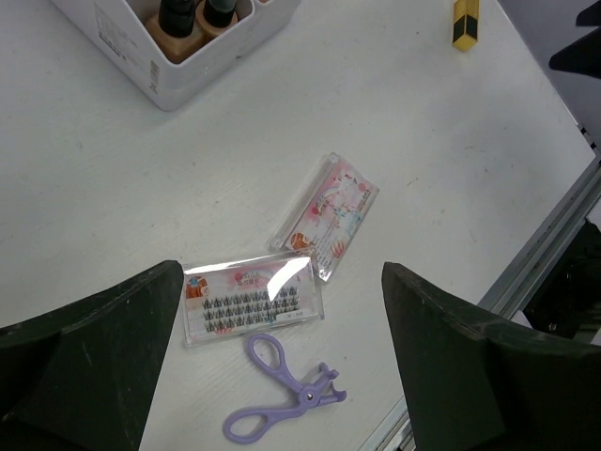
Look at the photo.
Between the point at 597,256 and the point at 87,24, which is further from where the shot was taken?
The point at 597,256
Which one's further back, the point at 517,344 or the point at 134,366?
The point at 134,366
Compute the depth of the point at 149,431 in camera coordinates.
Roughly 26.9 cm
I'm trying to tell which is farther from the camera, the point at 570,40 or the point at 149,153.
The point at 570,40
Determine the distance from the point at 87,24 to the point at 597,256.
Roughly 64.9 cm
